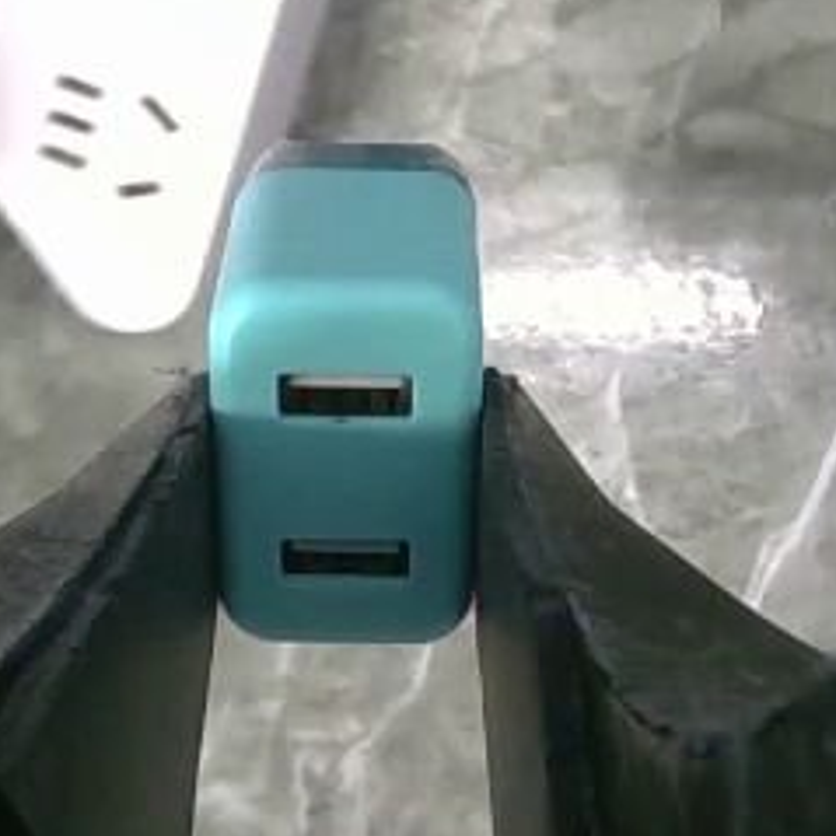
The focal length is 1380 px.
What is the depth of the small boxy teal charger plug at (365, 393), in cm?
12.8
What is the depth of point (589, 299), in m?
0.238
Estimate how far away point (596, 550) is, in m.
0.095
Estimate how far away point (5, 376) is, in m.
0.293
